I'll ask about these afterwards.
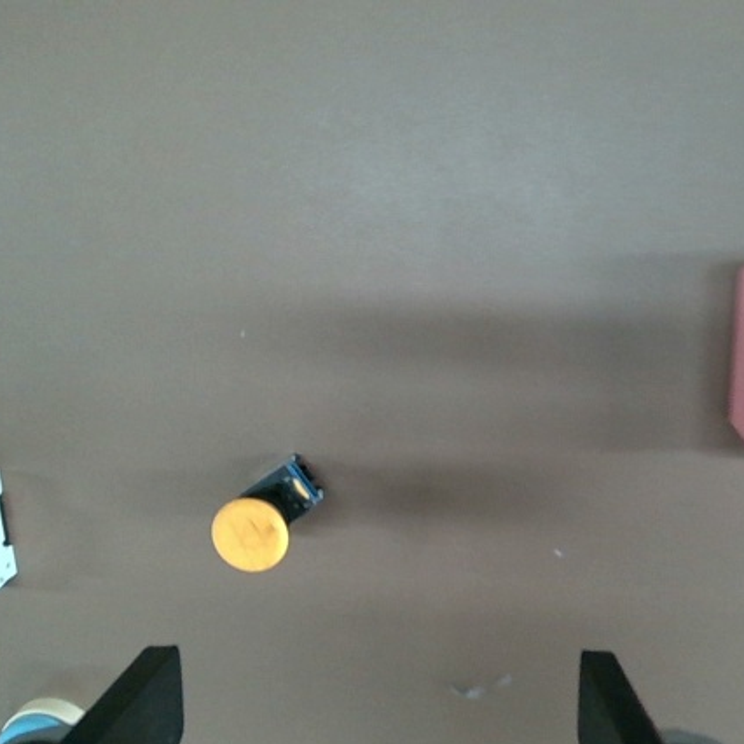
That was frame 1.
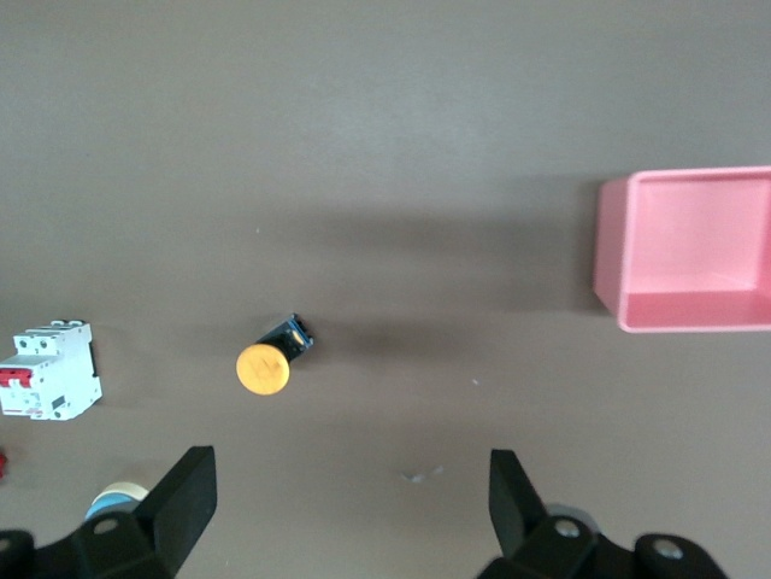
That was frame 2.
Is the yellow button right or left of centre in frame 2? left
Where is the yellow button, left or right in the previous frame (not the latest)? left
